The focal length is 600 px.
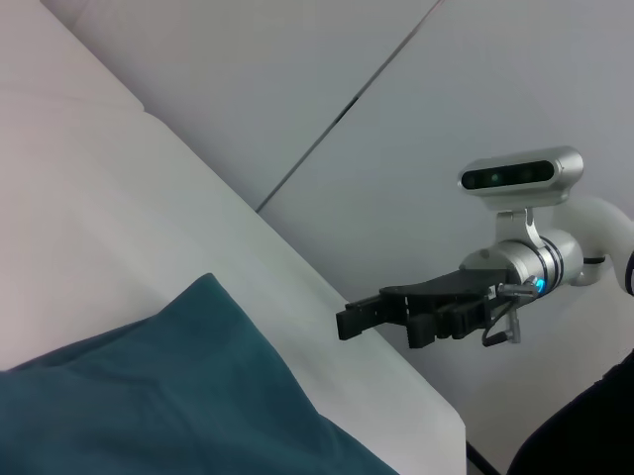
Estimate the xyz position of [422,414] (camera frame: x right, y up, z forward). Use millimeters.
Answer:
(128, -197, 693)

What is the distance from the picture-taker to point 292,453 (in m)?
0.406

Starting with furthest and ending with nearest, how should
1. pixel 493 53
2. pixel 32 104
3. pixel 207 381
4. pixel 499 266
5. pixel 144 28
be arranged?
1. pixel 144 28
2. pixel 493 53
3. pixel 32 104
4. pixel 499 266
5. pixel 207 381

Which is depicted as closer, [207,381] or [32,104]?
[207,381]

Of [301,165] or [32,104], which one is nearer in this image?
[32,104]

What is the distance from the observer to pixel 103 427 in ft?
1.042

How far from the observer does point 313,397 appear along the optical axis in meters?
0.530

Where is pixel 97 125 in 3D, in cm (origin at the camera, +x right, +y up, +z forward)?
(-23.4, 12.9, 66.9)

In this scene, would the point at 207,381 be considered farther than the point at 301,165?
No

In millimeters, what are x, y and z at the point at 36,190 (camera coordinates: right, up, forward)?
(-212, 40, 470)

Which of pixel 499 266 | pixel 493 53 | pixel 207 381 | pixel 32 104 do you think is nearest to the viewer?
pixel 207 381

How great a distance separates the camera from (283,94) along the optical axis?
2.742ft

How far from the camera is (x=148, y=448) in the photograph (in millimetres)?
331

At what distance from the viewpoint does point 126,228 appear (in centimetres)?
52.7

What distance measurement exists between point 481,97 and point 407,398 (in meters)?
0.386

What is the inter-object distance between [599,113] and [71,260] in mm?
629

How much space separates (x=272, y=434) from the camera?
0.408 metres

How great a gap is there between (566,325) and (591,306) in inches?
1.56

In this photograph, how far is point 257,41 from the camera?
0.834 m

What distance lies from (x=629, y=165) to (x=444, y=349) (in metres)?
0.328

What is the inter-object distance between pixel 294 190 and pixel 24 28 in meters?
0.394

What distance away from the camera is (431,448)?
632 mm

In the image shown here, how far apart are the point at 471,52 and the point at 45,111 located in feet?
1.651
